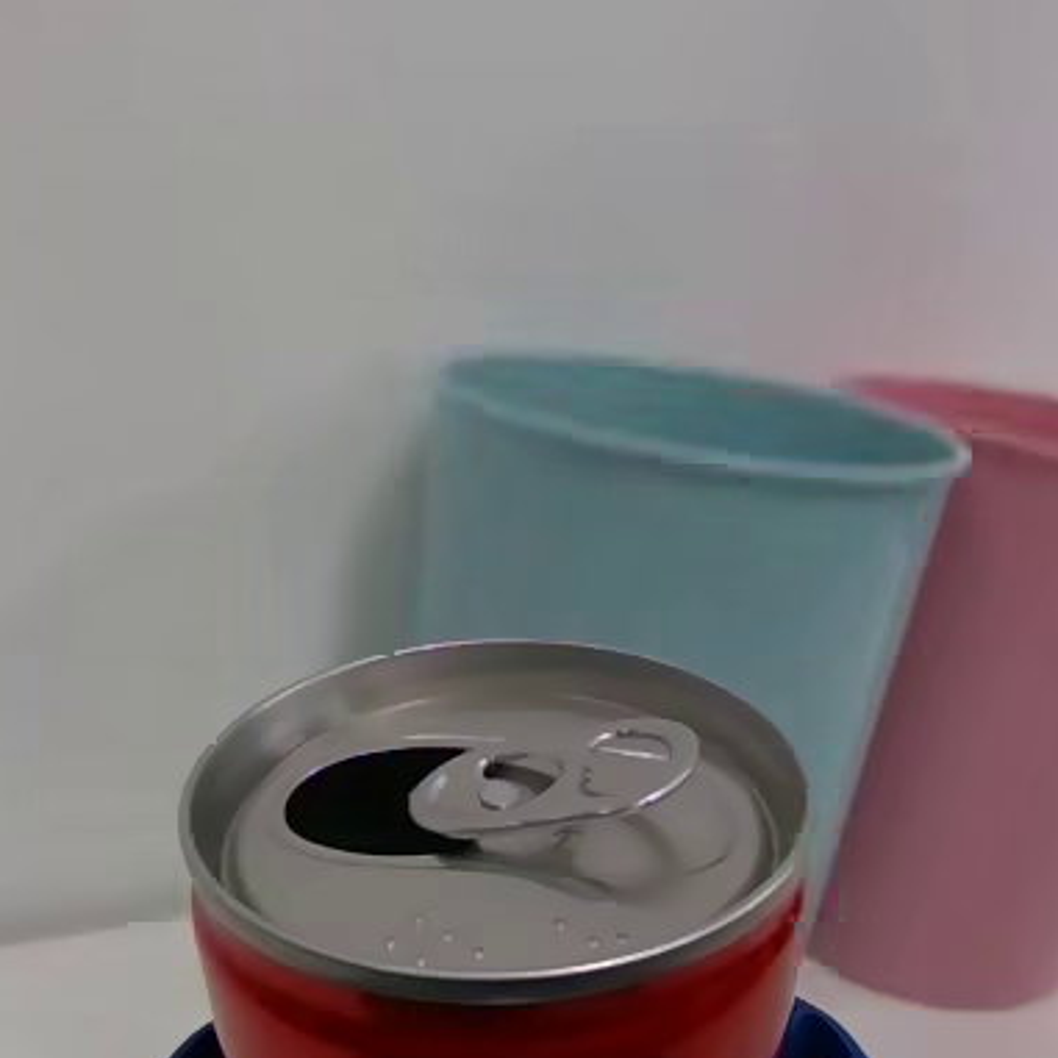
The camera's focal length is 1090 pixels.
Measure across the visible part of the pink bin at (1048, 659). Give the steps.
Actual span ≈ 26.2 cm
Edge pixels: (991, 1005), (1027, 395)
Apparent span = √((1027 − 991)² + (1005 − 395)²) = 611 px
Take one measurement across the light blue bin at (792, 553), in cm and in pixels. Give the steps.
Actual span ≈ 14.3 cm
Edge pixels: (429, 508), (889, 665)
Apparent span = √((889 − 429)² + (665 − 508)²) = 486 px
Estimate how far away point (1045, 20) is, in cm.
43.9
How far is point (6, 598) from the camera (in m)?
0.358
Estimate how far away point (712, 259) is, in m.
0.418
